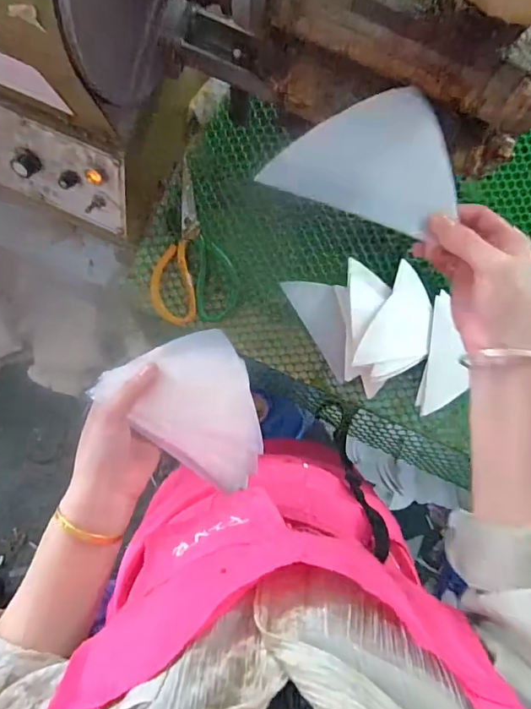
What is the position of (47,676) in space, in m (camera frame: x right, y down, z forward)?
(-0.123, 0.182, 0.273)

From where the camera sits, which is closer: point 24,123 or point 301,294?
point 24,123

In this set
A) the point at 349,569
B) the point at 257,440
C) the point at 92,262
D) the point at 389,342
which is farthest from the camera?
the point at 92,262

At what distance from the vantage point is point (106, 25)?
0.318m

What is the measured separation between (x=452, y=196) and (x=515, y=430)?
157 mm

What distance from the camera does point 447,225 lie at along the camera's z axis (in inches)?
11.79

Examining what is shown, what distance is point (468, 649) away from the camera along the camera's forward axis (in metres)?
0.275

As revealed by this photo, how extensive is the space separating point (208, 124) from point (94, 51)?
10.93 inches

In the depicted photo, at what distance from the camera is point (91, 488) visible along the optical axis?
1.144 feet

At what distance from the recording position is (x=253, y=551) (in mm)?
314

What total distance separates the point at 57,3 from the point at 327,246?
1.222 ft

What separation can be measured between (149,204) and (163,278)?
9.0cm

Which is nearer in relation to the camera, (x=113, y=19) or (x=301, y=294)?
(x=113, y=19)

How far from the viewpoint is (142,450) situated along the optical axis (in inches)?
14.85

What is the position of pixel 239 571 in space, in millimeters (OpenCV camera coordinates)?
(-16, 135, 298)

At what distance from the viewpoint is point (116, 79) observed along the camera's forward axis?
14.31 inches

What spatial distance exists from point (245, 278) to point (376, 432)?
0.268 m

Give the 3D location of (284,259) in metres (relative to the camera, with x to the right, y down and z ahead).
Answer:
(0.023, -0.117, 0.587)

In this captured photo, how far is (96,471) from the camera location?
1.153 ft

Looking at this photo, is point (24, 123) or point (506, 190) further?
point (506, 190)

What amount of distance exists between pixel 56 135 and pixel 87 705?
46.0 centimetres

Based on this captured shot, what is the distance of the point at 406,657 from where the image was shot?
24.9cm

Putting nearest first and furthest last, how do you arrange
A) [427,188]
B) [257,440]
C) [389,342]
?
[427,188] < [257,440] < [389,342]
